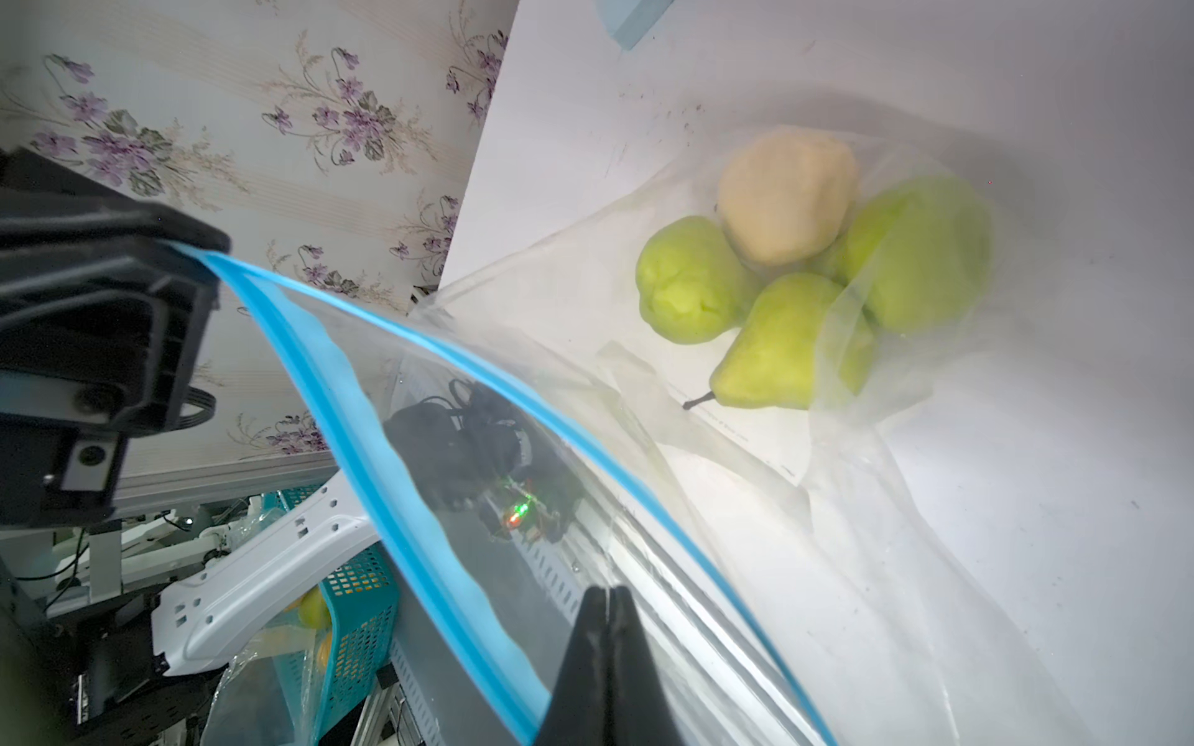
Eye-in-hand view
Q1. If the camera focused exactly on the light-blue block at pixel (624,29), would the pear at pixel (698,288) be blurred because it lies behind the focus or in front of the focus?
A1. in front of the focus

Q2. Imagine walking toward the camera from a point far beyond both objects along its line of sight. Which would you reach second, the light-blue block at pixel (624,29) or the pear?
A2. the pear

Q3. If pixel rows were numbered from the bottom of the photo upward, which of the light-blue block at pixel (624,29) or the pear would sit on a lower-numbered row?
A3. the pear

